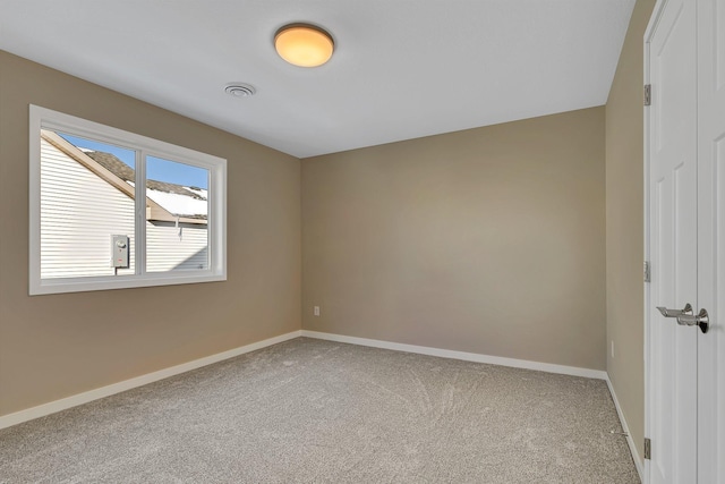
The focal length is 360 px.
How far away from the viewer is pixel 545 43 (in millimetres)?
2363

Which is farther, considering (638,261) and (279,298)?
(279,298)

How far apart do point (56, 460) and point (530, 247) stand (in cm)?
398

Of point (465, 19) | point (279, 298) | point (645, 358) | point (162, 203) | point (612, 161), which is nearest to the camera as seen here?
point (645, 358)

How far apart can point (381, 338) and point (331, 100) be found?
112 inches

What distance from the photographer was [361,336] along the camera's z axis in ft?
15.3

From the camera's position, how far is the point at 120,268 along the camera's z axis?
3.19 m

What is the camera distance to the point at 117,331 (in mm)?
3066

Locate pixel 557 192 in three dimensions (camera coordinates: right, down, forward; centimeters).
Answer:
(191, -49, 354)

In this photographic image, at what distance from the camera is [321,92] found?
121 inches

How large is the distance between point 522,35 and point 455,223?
6.82 ft

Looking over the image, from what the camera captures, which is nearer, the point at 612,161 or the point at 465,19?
the point at 465,19

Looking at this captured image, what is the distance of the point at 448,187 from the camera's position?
4098 millimetres

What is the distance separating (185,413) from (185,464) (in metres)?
0.70

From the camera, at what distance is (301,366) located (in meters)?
3.75

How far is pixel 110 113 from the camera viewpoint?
3045 mm

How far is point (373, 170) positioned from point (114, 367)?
132 inches

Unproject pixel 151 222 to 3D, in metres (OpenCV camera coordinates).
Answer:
(-2.01, -0.18, 3.44)

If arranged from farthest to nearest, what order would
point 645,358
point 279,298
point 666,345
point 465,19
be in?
1. point 279,298
2. point 465,19
3. point 645,358
4. point 666,345

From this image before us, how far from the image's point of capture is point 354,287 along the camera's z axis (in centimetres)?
475

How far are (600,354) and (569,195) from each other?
1504mm

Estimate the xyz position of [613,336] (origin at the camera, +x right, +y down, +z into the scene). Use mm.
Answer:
(2004, 751, 2891)

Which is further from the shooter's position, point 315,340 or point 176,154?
point 315,340
